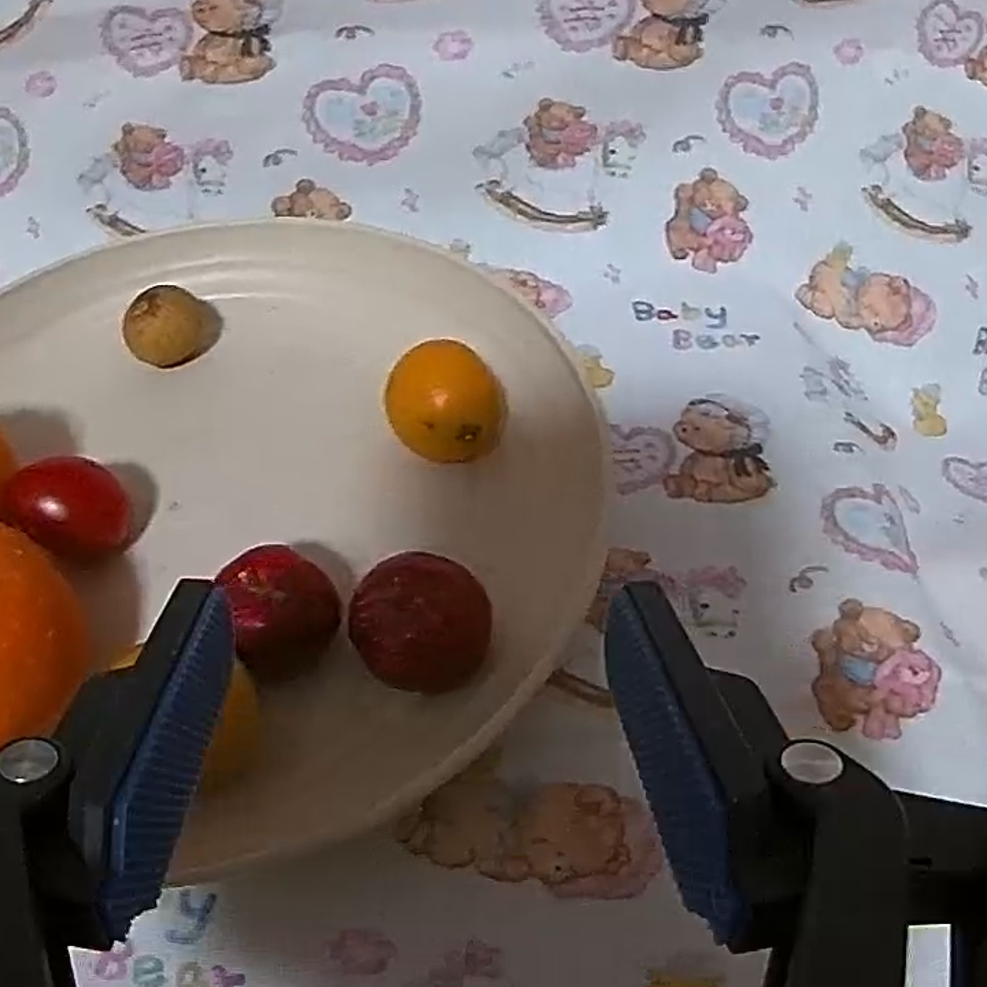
Which side edge of the image, left or right, would the cream plate at 265,440 reach if pushed sideways along the longest route out?
(A) left (B) right

(B)

If the gripper were directly over the red tomato-like fruit at 417,620 but should be over the dark red fruit at 66,503, which way should it shift to correct the error, right or left?
(A) right (B) left

(B)

If the bear-print cloth at 850,150 were knocked straight sideways toward the farther of the photo's left and right edges, which edge would it head for, right or left?
(A) left (B) right

(A)

If this photo were printed on thin paper and held up to a light, would the red tomato-like fruit at 417,620 look to the right or left of the dark red fruit at 66,503 when seen from the front?
(A) left (B) right

(B)

